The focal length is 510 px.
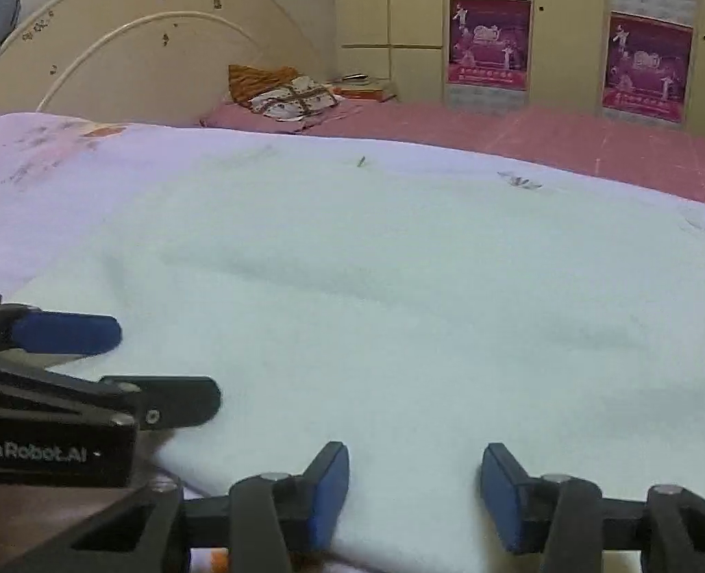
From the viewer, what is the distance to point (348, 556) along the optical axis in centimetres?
11.8

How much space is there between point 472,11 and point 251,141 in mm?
2113

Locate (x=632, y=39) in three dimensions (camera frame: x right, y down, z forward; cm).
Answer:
(120.1, -115.7, 184.9)

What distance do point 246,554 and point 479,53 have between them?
252.5 cm

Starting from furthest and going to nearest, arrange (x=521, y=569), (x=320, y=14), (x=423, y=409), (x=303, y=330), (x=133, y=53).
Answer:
(x=320, y=14)
(x=133, y=53)
(x=303, y=330)
(x=423, y=409)
(x=521, y=569)

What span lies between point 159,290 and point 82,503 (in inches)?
4.70

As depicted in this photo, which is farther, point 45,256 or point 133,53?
point 133,53

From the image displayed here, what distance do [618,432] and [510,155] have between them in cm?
119.4

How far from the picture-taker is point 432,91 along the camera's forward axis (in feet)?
7.953

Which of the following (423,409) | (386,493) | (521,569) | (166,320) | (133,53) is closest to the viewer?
(521,569)

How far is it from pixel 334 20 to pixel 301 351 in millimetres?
2640

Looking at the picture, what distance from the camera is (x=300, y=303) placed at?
203 mm

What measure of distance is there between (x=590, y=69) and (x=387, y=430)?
2395 millimetres

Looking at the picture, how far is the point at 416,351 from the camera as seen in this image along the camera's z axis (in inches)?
6.83

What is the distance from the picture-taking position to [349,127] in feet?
5.702

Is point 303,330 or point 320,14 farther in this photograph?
point 320,14

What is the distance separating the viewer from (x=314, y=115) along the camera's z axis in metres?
1.852

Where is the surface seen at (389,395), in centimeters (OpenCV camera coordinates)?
(1.1, 3.4, 15.9)

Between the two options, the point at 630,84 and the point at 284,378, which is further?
the point at 630,84

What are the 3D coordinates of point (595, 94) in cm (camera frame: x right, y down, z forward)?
(109.0, -92.5, 206.8)

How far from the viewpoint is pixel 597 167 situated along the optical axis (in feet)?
3.775

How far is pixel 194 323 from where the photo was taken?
8.62 inches

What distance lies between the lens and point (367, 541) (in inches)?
4.66
